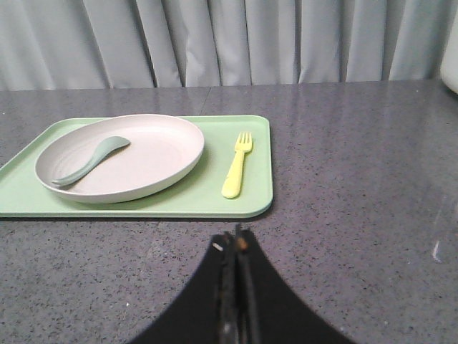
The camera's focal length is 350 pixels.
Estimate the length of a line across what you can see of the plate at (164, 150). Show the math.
Actual size ~ 21.7 cm
Opposite edges: (37, 177), (203, 141)
Size in the image = sqrt((203 - 37)**2 + (177 - 141)**2) = 170 px
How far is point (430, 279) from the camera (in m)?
0.31
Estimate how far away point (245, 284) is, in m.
0.08
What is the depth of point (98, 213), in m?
0.40
